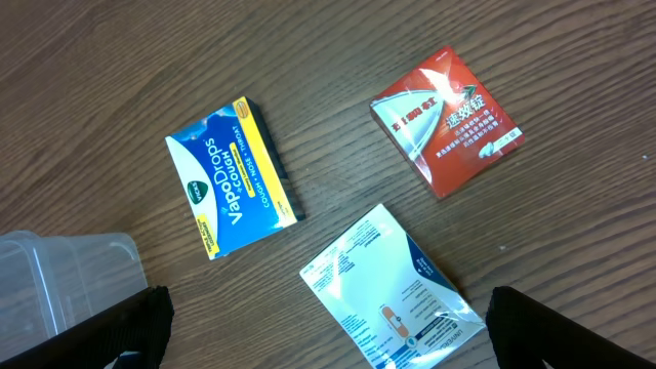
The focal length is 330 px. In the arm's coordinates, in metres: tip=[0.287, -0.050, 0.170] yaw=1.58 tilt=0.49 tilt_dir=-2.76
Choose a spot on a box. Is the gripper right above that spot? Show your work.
Box: at (231, 170)
Spot straight below the gripper: (364, 237)
Offset right in the image ≈ -0.108 m
Offset up in the image ≈ 0.048 m
Image right, in the arm's axes = (cos(yaw), sin(yaw)) = (cos(1.58), sin(1.58)) = (-0.009, 1.000)
Image up, in the arm's axes = (-sin(yaw), cos(yaw)) = (-1.000, -0.009)
Move = offset right × image right + offset up × image up = -0.108 × (-0.009, 1.000) + 0.048 × (-1.000, -0.009) = (-0.047, -0.108) m
Goal = tip + move = (0.287, -0.050) + (-0.047, -0.108) = (0.240, -0.158) m
Distance to move = √((-0.047)² + (-0.108)²) = 0.118 m
Lined up (within 0.02 m)? 0.118 ≥ 0.02, so no
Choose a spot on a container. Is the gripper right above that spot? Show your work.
Container: at (69, 276)
Spot straight below the gripper: (364, 237)
Offset right in the image ≈ -0.193 m
Offset up in the image ≈ -0.026 m
Image right, in the arm's axes = (cos(yaw), sin(yaw)) = (cos(1.58), sin(1.58)) = (-0.009, 1.000)
Image up, in the arm's axes = (-sin(yaw), cos(yaw)) = (-1.000, -0.009)
Move = offset right × image right + offset up × image up = -0.193 × (-0.009, 1.000) + (-0.026) × (-1.000, -0.009) = (0.028, -0.193) m
Goal = tip + move = (0.287, -0.050) + (0.028, -0.193) = (0.315, -0.243) m
Distance to move = √(0.028² + (-0.193)²) = 0.195 m
Lined up (within 0.02 m)? 0.195 ≥ 0.02, so no
